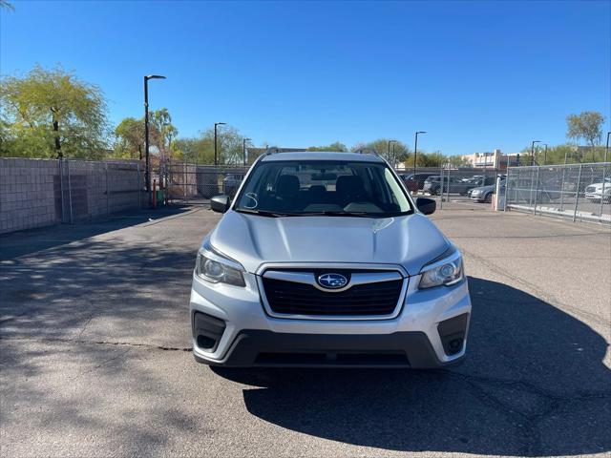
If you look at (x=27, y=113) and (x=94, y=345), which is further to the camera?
(x=27, y=113)

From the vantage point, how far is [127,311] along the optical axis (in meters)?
5.50

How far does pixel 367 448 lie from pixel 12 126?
2782cm

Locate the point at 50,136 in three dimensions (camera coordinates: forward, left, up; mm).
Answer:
(25141, 13556, 4890)

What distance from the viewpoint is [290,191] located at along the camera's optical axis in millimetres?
4703

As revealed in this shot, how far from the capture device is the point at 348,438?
299 centimetres

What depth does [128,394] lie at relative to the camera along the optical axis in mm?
3502

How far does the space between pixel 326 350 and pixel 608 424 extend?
1992 mm

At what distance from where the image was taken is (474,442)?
2965 mm

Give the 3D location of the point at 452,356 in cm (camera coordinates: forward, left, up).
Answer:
(315, -98, -85)

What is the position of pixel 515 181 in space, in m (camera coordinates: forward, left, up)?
(20.97, -9.28, 2.09)

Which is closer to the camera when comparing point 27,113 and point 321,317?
point 321,317

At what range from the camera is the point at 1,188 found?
11.7m

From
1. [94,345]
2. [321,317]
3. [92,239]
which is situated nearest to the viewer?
[321,317]

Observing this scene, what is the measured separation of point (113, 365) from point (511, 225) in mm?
13797

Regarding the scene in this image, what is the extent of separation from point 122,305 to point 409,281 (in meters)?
3.97

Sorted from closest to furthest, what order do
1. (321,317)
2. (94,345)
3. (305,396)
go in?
(321,317), (305,396), (94,345)

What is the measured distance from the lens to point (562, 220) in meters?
16.7

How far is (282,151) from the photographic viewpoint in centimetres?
659

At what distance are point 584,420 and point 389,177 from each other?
9.02 ft

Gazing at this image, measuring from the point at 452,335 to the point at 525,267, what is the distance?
5797mm

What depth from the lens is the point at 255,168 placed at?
195 inches

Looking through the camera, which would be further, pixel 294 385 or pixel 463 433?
pixel 294 385
